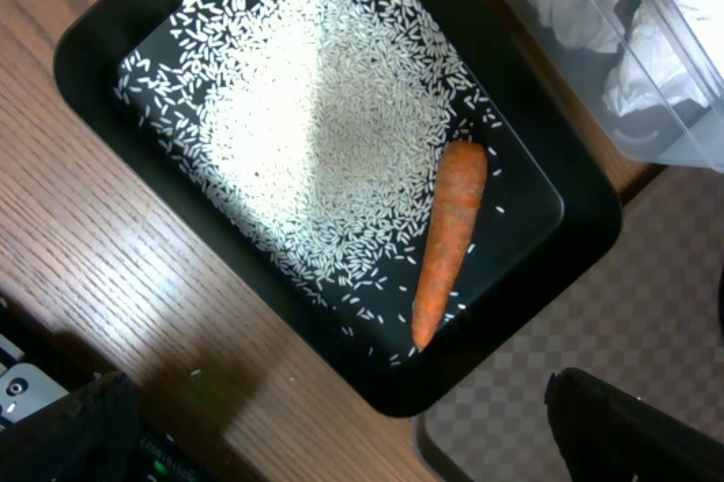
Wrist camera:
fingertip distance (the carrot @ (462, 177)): 0.181 m
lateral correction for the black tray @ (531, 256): right
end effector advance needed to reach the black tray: 0.186 m
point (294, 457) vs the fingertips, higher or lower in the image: lower
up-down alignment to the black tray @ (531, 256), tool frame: down by 0.067 m
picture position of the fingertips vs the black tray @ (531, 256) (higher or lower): lower
